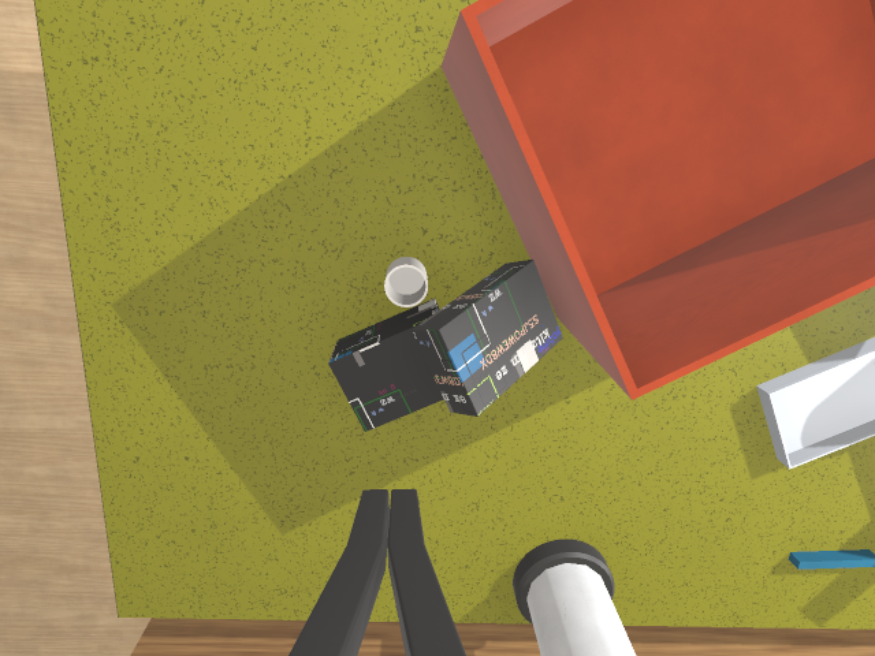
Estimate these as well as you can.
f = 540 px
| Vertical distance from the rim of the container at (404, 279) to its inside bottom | 2.9 cm |
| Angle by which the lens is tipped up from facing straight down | 18 deg |
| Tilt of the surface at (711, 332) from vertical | 0 deg |
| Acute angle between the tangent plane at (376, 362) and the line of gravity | 90 deg |
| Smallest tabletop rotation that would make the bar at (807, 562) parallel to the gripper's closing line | 0 deg |
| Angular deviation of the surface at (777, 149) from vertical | 90 deg |
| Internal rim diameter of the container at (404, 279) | 2.7 cm |
